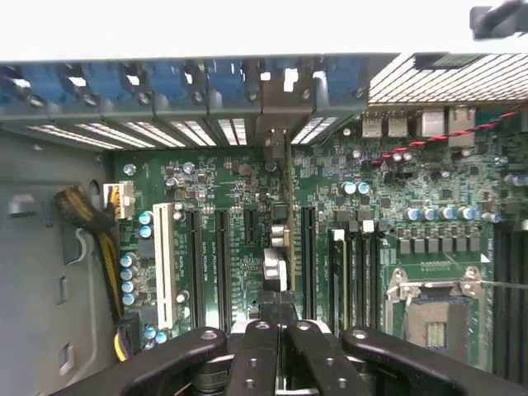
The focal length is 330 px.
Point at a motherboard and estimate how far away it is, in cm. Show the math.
Location: (378, 222)
Edges: (122, 257), (492, 243)
Apparent size = √((492 - 122)² + (257 - 243)²) = 370 px
Physical size ≈ 26.9 cm
Distance from the camera = focal length × physical size / apparent size = 330 × 26.9 / 370 = 24.0 cm
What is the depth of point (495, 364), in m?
0.242
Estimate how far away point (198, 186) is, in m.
0.231
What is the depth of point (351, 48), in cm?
8.2
